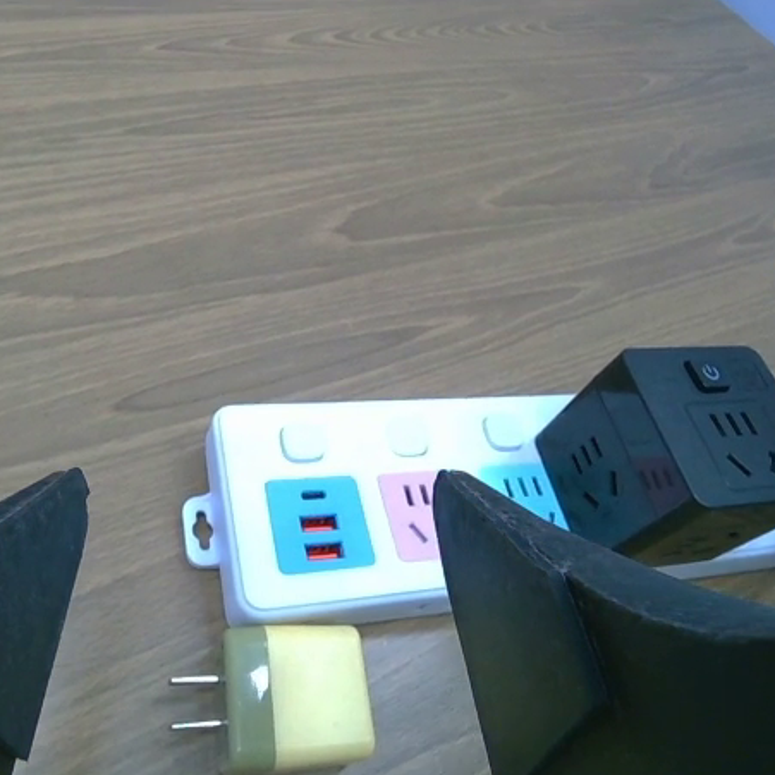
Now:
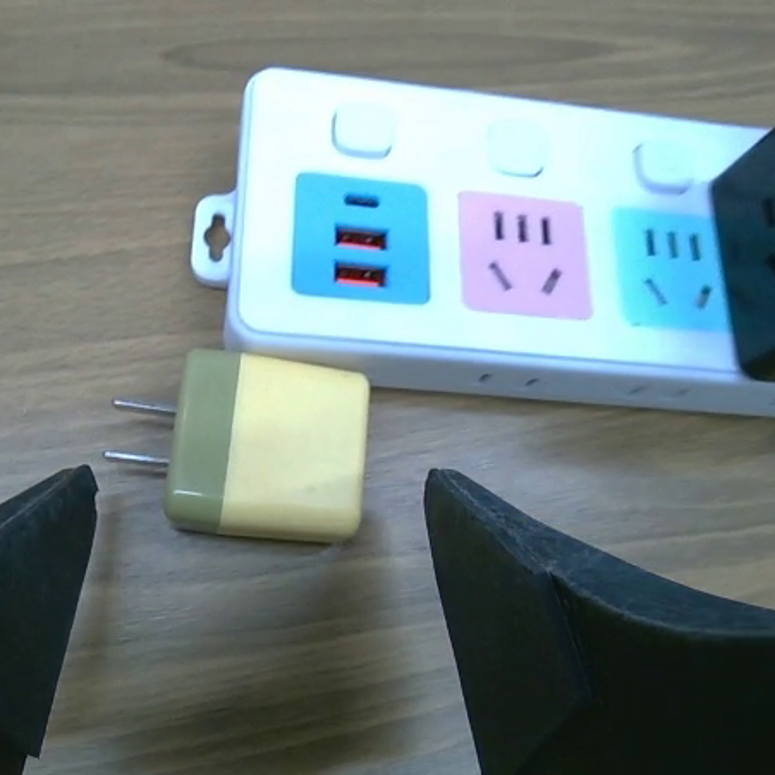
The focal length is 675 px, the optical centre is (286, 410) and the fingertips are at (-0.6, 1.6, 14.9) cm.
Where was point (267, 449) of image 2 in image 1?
[299, 699]
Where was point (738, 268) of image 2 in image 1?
[568, 497]
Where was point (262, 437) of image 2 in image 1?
[294, 690]
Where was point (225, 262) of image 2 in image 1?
[213, 550]
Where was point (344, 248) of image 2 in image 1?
[308, 533]
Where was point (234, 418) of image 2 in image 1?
[271, 680]
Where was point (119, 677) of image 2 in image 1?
out of view
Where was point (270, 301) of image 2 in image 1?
[267, 584]
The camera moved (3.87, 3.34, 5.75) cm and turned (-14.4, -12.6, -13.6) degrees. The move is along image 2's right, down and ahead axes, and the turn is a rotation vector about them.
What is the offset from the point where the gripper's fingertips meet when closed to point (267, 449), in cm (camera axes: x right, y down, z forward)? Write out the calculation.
Match in image 1: (299, 699)
Lens distortion: small
Without the rotation = (299, 699) rotated by (14.4, 12.6, 13.6) degrees = (397, 531)
Parallax in x = 397 - 267 = 130 px
Pixels from centre = 397 - 286 = 111 px
Depth = (focal length * move right - pixels from centre * move ahead) / parallax = (675 * 3.87 - 111 * 5.75) / 130 = (2612.25 - 638.25) / 130 = 1974 / 130 = 15.2 cm
Right of the camera = (x - centre x) * depth / focal length = (267 - 286) * 15.2 / 675 = -0.4 cm
Down from the camera = (y - centre y) * depth / focal length = (449 - 410) * 15.2 / 675 = 0.9 cm
From the fingertips = (right, down, depth) - fingertips = (-0.4, 0.9, 15.2) - (-0.6, 1.6, 14.9) = (0.2, -0.7, 0.3) cm
Between the fingers? maybe
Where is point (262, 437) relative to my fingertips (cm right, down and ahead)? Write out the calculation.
Match in image 1: (294, 690)
Lens distortion: small
Without the rotation = (294, 690) rotated by (14.4, 12.6, 13.6) degrees = (395, 522)
Parallax in x = 395 - 262 = 133 px
Pixels from centre = 395 - 286 = 109 px
Depth = (focal length * move right - pixels from centre * move ahead) / parallax = (675 * 3.87 - 109 * 5.75) / 133 = (2612.25 - 626.75) / 133 = 1985.5 / 133 = 14.9 cm
Right of the camera = (x - centre x) * depth / focal length = (262 - 286) * 14.9 / 675 = -0.5 cm
Down from the camera = (y - centre y) * depth / focal length = (437 - 410) * 14.9 / 675 = 0.6 cm
From the fingertips = (right, down, depth) - fingertips = (-0.5, 0.6, 14.9) - (-0.6, 1.6, 14.9) = (0.1, -1.0, 0.0) cm
Between the fingers? maybe
